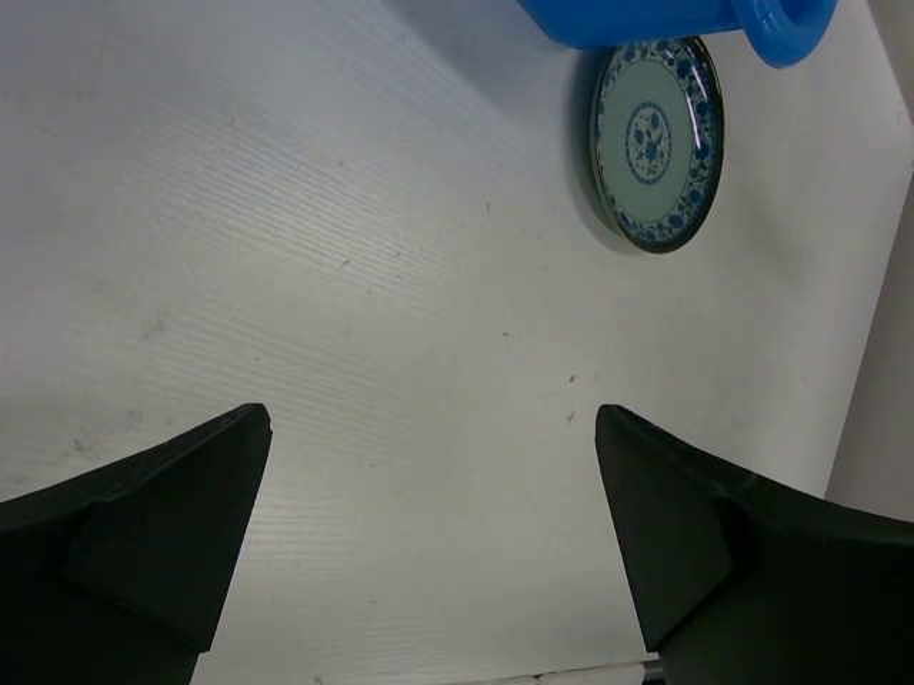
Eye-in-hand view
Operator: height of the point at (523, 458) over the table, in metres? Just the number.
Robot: 0.000
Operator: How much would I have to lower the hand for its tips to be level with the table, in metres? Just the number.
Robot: 0.116
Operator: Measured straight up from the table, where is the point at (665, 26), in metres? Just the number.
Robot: 0.068
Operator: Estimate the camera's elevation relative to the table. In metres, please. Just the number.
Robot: 0.233
